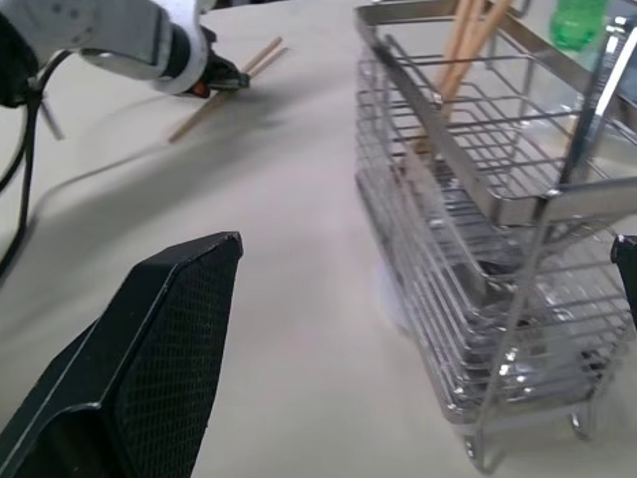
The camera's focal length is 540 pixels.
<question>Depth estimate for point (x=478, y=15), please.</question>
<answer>The camera is 31.2 centimeters from point (x=478, y=15).</answer>
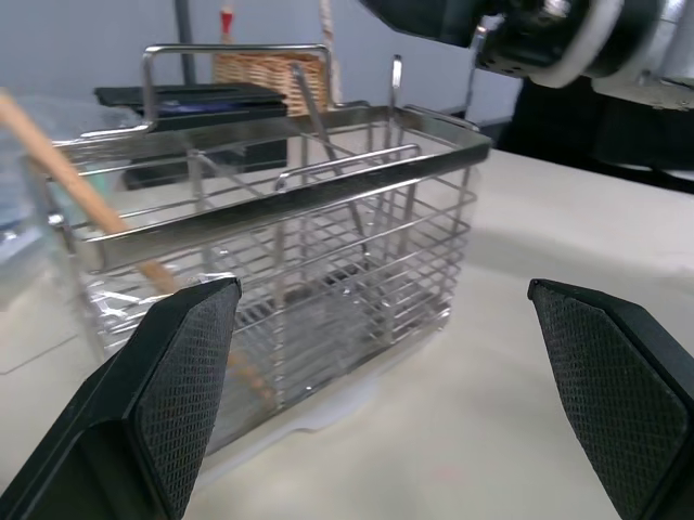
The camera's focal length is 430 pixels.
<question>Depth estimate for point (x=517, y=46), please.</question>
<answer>The camera is 19.5 centimeters from point (x=517, y=46).</answer>
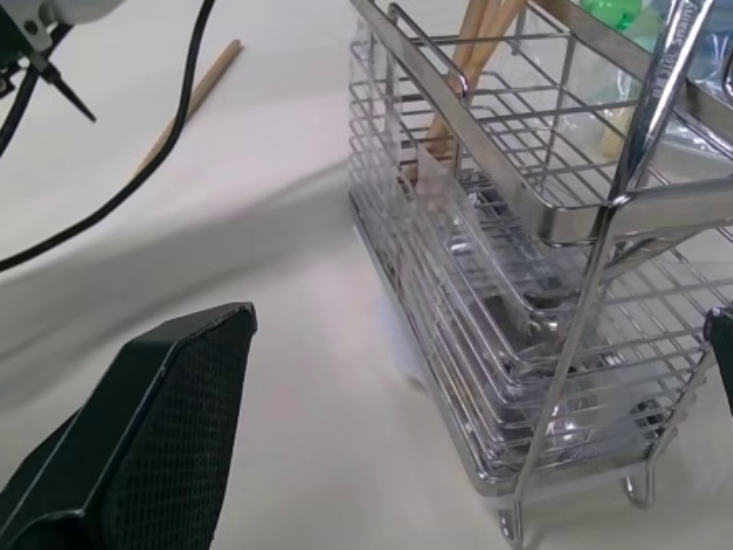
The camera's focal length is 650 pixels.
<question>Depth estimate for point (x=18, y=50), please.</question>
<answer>The camera is 24.7 centimeters from point (x=18, y=50).</answer>
